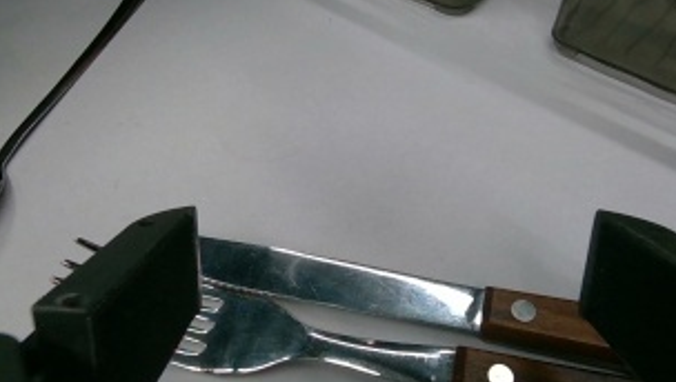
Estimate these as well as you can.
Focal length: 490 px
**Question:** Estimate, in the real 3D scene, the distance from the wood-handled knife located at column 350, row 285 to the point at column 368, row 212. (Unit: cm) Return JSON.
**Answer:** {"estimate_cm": 2.8}

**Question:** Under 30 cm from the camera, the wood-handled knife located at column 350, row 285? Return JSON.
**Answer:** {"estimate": true}

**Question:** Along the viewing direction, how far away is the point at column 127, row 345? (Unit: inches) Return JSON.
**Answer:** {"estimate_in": 2.5}

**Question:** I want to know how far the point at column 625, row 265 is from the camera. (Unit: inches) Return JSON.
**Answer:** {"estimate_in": 3.2}

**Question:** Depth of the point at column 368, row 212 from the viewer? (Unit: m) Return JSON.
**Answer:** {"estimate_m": 0.154}

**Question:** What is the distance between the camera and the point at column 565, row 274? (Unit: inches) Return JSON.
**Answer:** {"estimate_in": 5.3}

